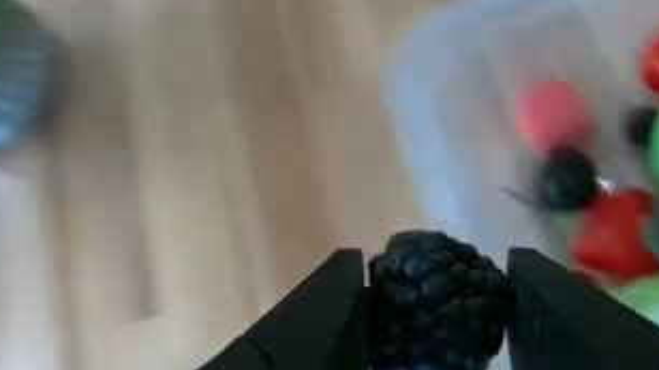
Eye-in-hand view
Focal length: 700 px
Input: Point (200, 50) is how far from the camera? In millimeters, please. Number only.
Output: 358
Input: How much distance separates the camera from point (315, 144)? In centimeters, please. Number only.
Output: 31.3
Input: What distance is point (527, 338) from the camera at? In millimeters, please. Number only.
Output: 91
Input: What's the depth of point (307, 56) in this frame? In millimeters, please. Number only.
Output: 329
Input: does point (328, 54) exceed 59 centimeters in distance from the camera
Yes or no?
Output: no
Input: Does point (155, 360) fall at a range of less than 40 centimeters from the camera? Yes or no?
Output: yes
